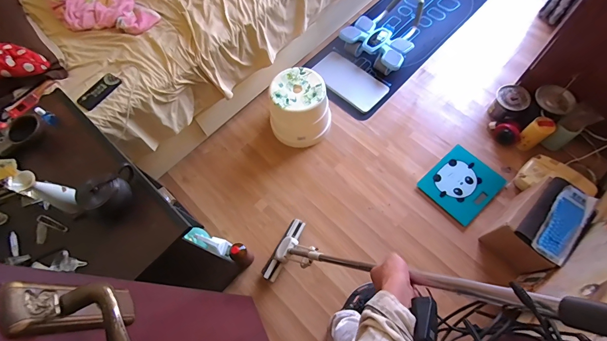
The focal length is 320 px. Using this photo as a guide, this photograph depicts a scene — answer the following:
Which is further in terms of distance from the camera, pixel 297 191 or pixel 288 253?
pixel 297 191

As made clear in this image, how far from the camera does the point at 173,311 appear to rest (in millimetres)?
565

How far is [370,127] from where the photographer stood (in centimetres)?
146.4

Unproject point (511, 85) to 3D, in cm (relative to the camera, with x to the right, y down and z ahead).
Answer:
(92.3, -37.7, 139.7)

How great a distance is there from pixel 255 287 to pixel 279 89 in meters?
0.78

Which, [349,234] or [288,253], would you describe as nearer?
[288,253]

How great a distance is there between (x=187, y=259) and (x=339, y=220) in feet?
2.13

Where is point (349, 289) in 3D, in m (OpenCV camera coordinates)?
(0.174, 0.450, 1.189)

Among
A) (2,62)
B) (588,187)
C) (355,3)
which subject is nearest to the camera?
(2,62)

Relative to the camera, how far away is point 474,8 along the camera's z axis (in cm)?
176.9

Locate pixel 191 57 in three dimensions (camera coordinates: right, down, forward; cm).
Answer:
(-42.1, -42.6, 118.3)

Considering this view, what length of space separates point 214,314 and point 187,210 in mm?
646

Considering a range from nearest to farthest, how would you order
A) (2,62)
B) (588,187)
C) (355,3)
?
(2,62) < (588,187) < (355,3)

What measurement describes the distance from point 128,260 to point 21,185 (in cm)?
23.3

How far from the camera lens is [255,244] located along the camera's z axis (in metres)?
1.26

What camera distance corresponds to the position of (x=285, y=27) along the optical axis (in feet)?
4.56

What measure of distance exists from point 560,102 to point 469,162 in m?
0.40

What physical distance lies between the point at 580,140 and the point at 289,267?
4.277 feet

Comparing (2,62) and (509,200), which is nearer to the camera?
(2,62)

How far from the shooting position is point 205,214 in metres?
1.31

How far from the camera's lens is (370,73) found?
1620mm

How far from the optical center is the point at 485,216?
1.26 metres

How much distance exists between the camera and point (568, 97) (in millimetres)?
1227
